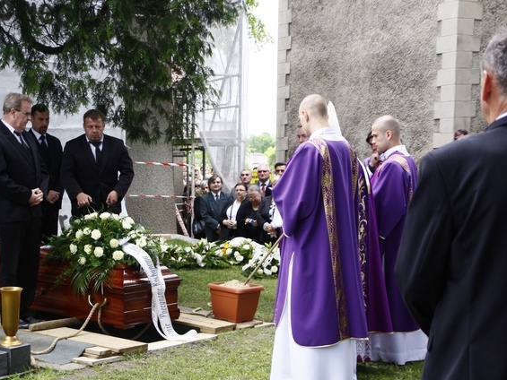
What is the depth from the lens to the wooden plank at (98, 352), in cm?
613.7
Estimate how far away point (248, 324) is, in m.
7.674
